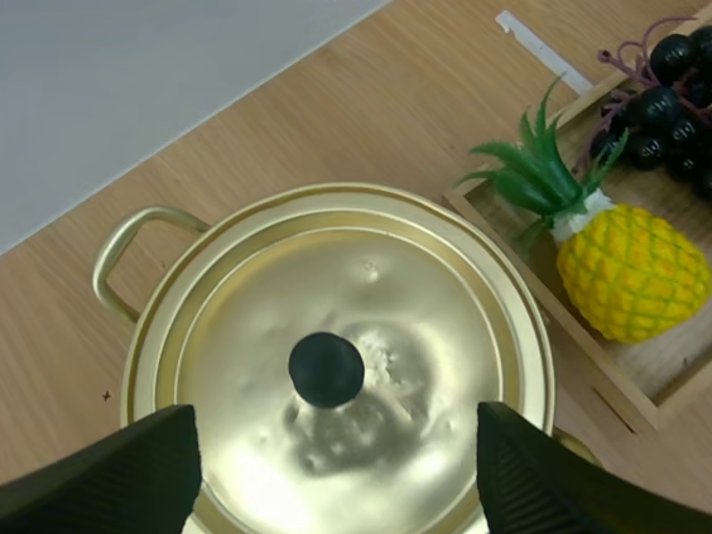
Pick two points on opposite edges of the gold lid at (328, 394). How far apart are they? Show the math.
Real size ≈ 16.9 cm
Opposite edges: (121, 394), (552, 394)
Size in pixels = 552 - 121 = 431 px
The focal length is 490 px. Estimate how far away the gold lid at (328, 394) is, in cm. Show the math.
Distance from the camera = focal length · real size / size in pixels = 490 · 16.9 / 431 = 19.2 cm
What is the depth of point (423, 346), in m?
0.198
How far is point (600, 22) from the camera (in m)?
0.328
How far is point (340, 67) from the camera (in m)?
0.326
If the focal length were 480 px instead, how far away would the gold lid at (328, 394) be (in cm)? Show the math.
Distance from the camera = focal length · real size / size in pixels = 480 · 16.9 / 431 = 18.8 cm
